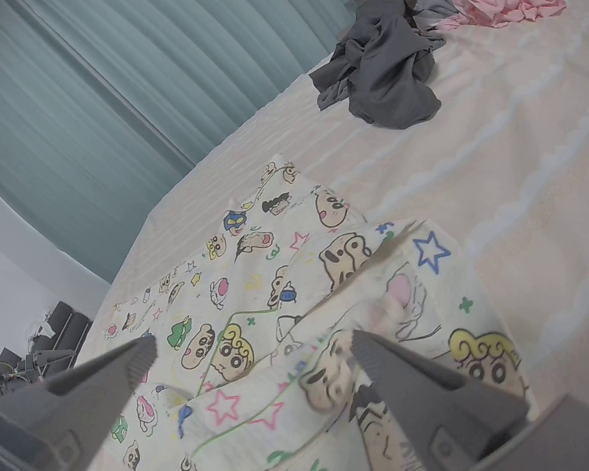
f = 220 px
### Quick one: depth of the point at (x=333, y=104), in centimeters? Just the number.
44.7

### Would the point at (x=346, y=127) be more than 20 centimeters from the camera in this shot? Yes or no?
Yes

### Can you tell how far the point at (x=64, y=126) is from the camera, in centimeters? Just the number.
95.3

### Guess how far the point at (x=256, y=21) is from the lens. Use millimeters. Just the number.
988

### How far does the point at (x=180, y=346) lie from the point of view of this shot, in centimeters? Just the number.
22.7

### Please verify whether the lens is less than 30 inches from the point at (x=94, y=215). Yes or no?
No

